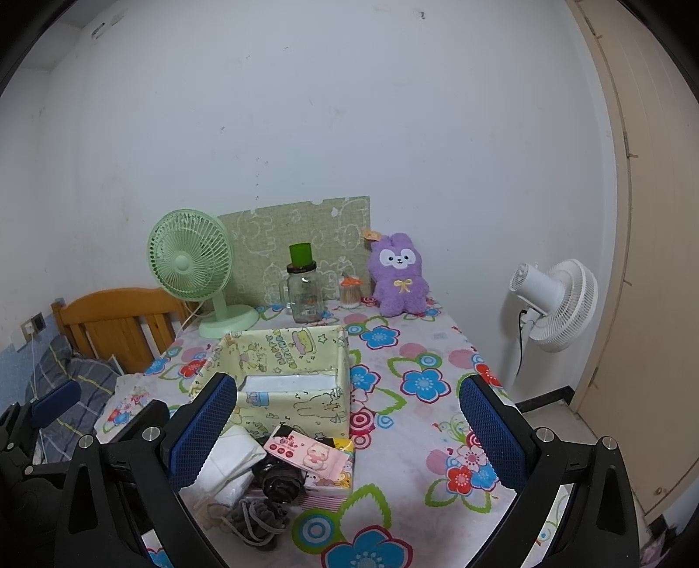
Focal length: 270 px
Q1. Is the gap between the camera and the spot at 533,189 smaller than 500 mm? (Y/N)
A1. N

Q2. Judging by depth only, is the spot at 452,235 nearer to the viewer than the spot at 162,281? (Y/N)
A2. N

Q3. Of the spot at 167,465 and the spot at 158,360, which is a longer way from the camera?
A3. The spot at 158,360 is the more distant one.

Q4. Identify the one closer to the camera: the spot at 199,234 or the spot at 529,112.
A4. The spot at 199,234, it seems.

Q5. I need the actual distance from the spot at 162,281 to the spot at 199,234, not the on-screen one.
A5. They're about 163 mm apart.

